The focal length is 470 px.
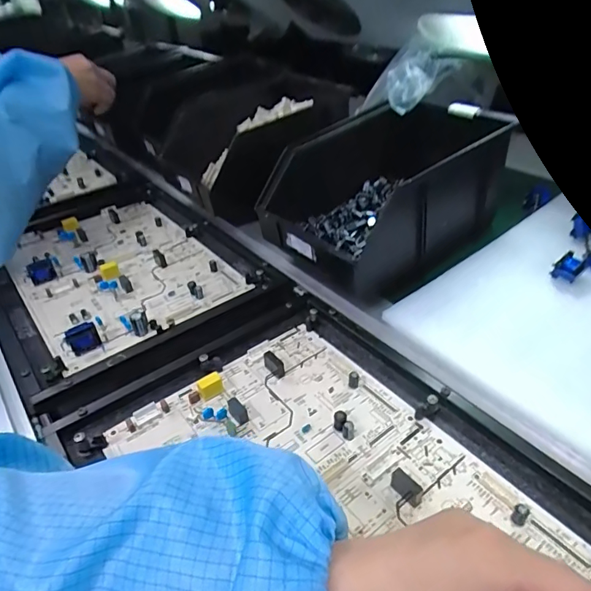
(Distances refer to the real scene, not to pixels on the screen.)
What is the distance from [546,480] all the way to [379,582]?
19.3 cm

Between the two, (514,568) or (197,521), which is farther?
(197,521)

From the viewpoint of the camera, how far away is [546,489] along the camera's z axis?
30.2cm

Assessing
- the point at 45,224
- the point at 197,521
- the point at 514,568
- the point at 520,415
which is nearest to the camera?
the point at 514,568

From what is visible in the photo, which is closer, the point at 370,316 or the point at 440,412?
the point at 440,412

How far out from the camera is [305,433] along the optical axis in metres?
0.345

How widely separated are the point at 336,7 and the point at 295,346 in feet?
1.253

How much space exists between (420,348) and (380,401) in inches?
2.48

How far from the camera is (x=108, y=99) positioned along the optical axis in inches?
27.93

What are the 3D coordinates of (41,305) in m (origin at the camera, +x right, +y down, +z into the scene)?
(-0.267, 0.011, 0.489)

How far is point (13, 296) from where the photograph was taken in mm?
504

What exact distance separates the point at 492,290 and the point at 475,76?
0.254 metres

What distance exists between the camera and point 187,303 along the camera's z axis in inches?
18.77

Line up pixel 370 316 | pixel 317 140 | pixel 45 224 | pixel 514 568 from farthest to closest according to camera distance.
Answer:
pixel 45 224
pixel 317 140
pixel 370 316
pixel 514 568

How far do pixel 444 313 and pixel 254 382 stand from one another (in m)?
0.177

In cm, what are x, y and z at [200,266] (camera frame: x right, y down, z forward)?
(-10.8, -3.3, 52.8)

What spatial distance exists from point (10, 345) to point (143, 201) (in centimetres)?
29.2

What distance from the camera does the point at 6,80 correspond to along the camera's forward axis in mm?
541

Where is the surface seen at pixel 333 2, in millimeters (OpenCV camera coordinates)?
(42, -321, 510)

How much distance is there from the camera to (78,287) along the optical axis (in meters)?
0.512

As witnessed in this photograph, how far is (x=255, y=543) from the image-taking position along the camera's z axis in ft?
0.555

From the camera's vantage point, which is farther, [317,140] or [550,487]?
[317,140]

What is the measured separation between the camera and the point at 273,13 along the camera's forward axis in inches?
26.13
